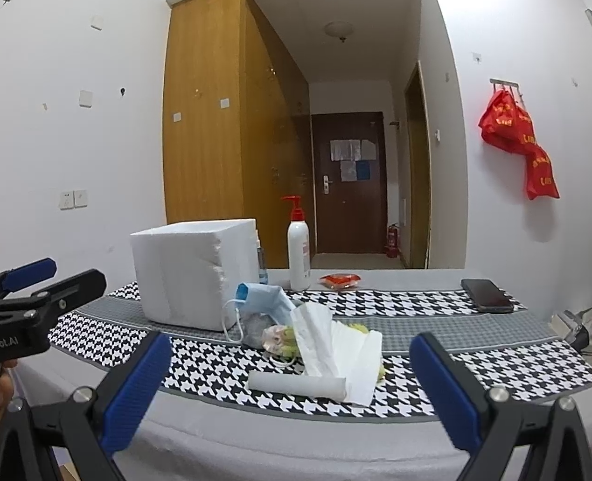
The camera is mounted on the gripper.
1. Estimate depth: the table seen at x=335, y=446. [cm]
19.9
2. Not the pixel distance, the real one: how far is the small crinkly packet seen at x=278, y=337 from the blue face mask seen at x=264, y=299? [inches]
2.8
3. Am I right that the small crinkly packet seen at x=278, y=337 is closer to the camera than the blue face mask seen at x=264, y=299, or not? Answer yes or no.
yes
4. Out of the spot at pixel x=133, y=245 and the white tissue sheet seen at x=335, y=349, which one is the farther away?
spot at pixel x=133, y=245
